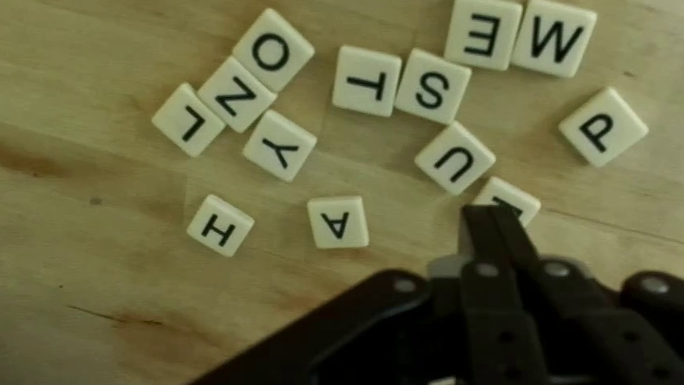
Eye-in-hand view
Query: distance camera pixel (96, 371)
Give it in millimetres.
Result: 270 mm
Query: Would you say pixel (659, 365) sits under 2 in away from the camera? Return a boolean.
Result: false
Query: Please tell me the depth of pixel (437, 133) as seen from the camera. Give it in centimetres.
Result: 18.5 cm
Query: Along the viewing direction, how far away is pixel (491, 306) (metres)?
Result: 0.107 m
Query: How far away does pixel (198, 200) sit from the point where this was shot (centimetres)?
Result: 21.4 cm
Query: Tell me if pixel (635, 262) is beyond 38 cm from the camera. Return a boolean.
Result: false
